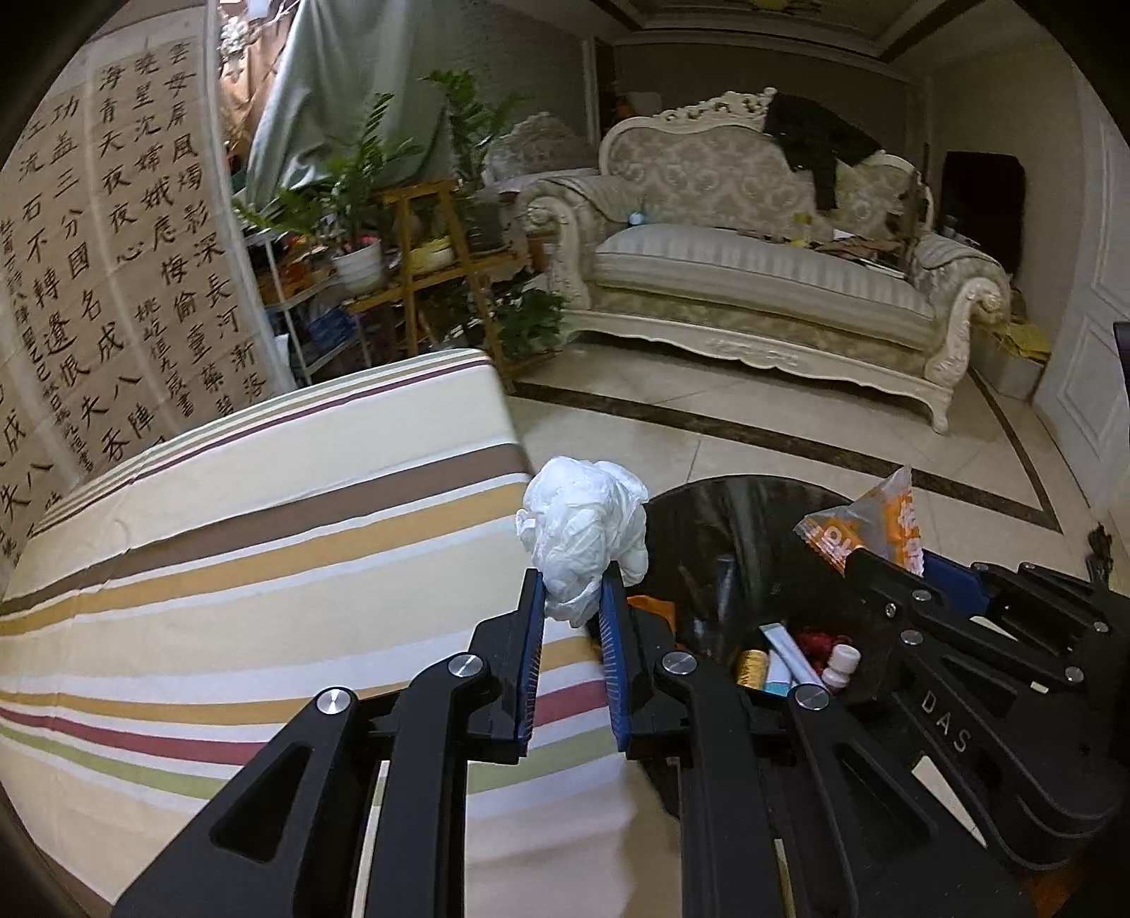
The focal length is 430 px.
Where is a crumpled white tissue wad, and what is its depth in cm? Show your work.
Position in the image: (587, 537)
Edges: (581, 628), (582, 460)
Size in the image = √((582 - 581)² + (628 - 460)²) = 168 px
Real size ≈ 4.8 cm
Depth = focal length × real size / size in the image = 430 × 4.8 / 168 = 12.3 cm
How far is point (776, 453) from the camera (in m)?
1.173
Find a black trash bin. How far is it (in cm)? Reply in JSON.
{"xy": [714, 523], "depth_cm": 32.3}
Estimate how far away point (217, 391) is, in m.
0.768
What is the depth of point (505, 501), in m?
0.228
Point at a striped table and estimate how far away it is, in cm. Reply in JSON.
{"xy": [248, 565], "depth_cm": 20.1}
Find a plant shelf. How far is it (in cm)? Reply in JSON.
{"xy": [441, 278], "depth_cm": 110.9}
